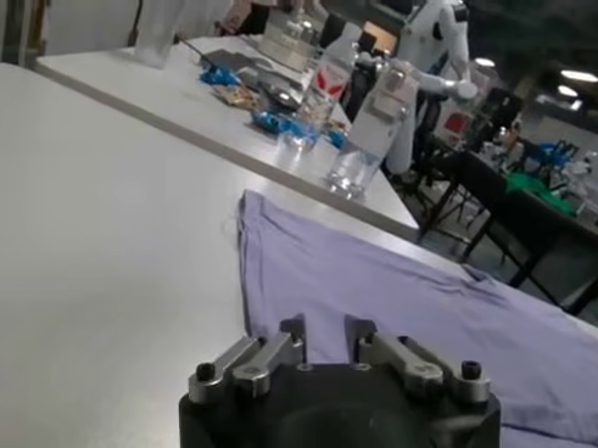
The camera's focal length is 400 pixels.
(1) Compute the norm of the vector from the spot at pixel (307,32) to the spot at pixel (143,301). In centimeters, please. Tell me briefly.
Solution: It comes to 202.3 centimetres.
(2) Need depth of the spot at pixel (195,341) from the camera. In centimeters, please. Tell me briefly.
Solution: Around 23.8 centimetres.
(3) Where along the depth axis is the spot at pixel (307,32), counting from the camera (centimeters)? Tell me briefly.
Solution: I'd estimate 200.2 centimetres.
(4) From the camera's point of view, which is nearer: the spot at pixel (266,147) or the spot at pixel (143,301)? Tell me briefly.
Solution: The spot at pixel (143,301) is nearer the lens.
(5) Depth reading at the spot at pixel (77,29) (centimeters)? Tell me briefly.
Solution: Close to 205.3 centimetres.
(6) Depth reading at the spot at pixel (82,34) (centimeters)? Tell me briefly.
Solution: Roughly 213.0 centimetres from the viewpoint.
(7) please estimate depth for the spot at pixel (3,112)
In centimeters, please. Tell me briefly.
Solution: The camera is 36.2 centimetres from the spot at pixel (3,112).
